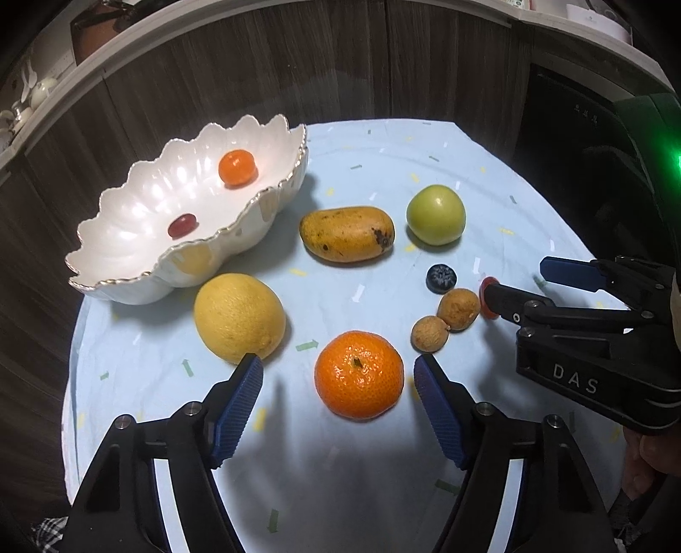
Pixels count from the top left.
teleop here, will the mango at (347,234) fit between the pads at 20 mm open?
No.

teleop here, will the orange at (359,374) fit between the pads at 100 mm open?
Yes.

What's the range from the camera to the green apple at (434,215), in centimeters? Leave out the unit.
17.5

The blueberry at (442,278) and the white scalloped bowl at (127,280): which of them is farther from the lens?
blueberry

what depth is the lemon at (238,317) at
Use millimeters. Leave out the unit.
129

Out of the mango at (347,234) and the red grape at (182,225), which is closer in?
mango

